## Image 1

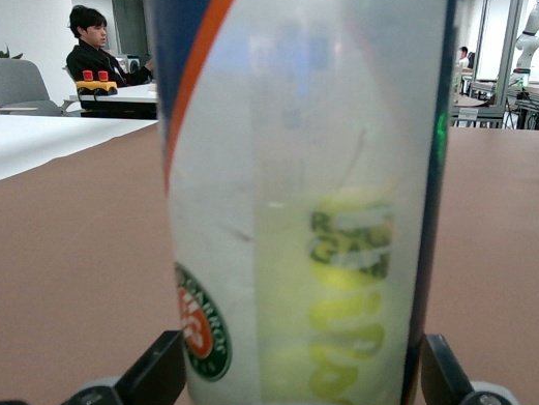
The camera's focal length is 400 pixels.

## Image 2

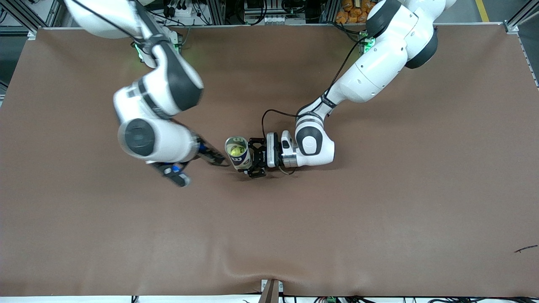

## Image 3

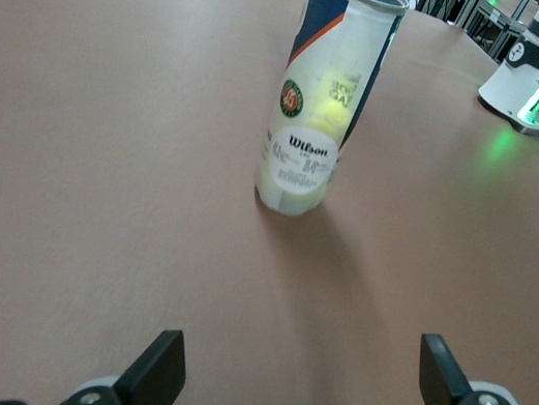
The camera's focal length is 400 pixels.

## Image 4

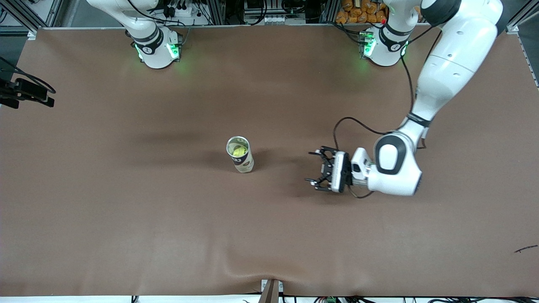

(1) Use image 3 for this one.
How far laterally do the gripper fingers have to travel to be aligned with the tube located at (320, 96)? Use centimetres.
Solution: Right: 0.4 centimetres
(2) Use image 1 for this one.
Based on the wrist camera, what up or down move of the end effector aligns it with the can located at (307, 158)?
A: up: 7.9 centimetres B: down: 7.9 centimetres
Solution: A
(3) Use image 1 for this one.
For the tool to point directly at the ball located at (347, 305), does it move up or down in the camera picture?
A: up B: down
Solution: A
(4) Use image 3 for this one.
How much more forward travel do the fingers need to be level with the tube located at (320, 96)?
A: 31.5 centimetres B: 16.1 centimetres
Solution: B
